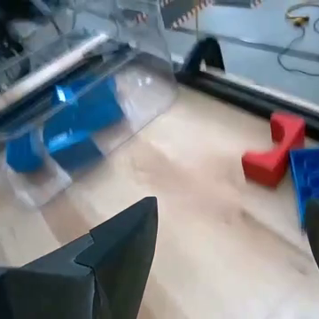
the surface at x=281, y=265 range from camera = 19.0 centimeters
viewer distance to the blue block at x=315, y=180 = 20.1 centimeters
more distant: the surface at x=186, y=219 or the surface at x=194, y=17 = The surface at x=194, y=17
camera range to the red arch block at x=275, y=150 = 22.1 centimeters
